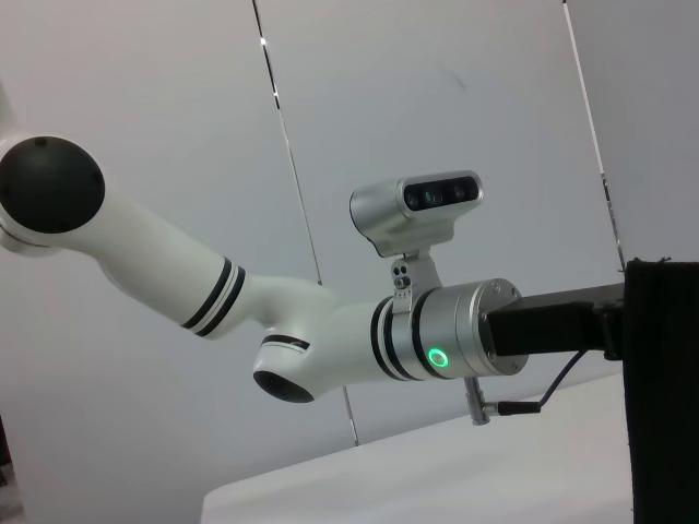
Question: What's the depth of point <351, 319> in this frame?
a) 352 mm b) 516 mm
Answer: b

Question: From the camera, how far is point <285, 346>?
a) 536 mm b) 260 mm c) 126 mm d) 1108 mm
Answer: a

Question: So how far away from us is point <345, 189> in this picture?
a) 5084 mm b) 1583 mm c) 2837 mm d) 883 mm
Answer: d

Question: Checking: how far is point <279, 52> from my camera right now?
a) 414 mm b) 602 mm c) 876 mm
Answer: c

